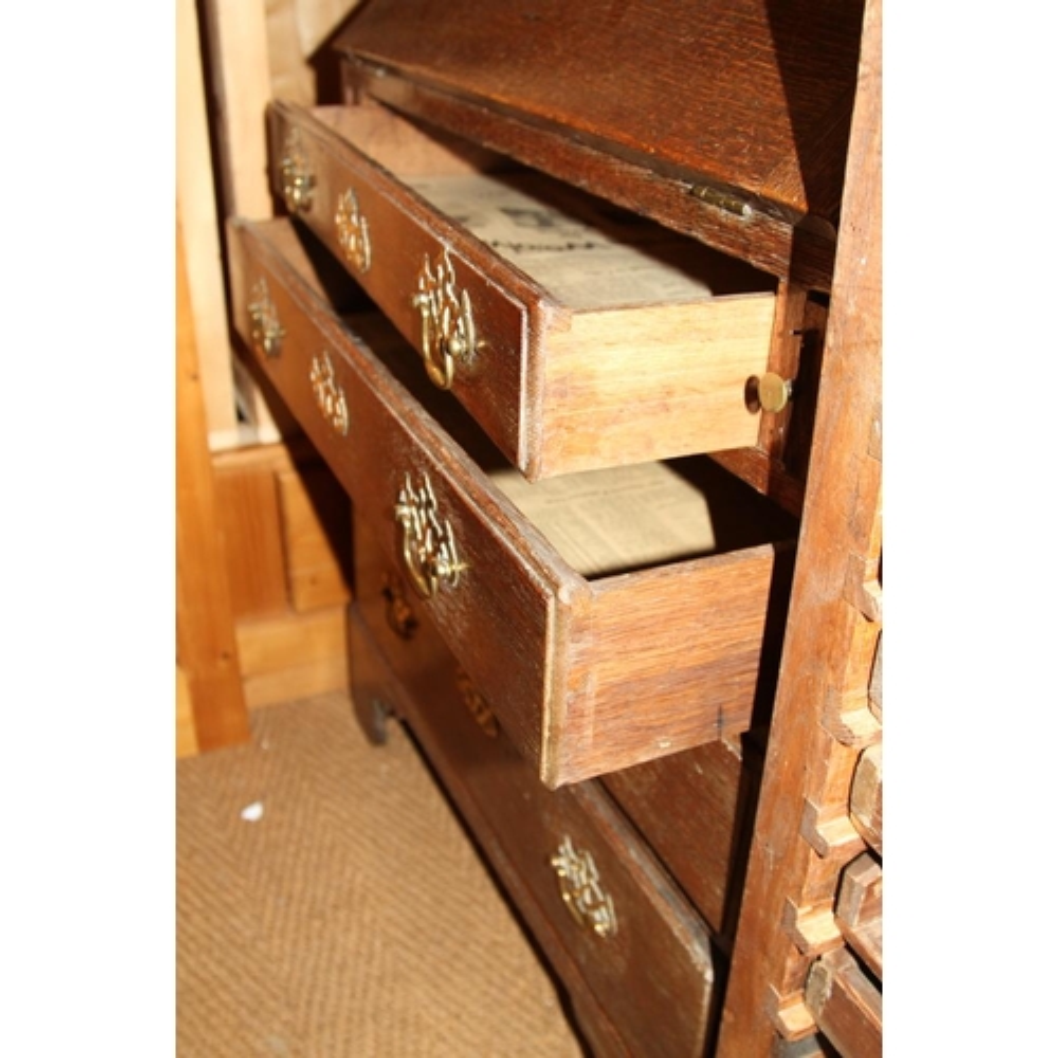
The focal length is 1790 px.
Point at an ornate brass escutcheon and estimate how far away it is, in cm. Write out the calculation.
Position in the image: (443, 320)
Edge pixels: (441, 254), (449, 388)
Size in pixels = √((449 - 441)² + (388 - 254)²) = 134 px
Real size ≈ 8.5 cm
Depth = focal length × real size / size in pixels = 1790 × 8.5 / 134 = 113.5 cm
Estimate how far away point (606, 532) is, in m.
1.30
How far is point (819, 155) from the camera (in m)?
1.00
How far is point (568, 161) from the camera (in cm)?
118.6
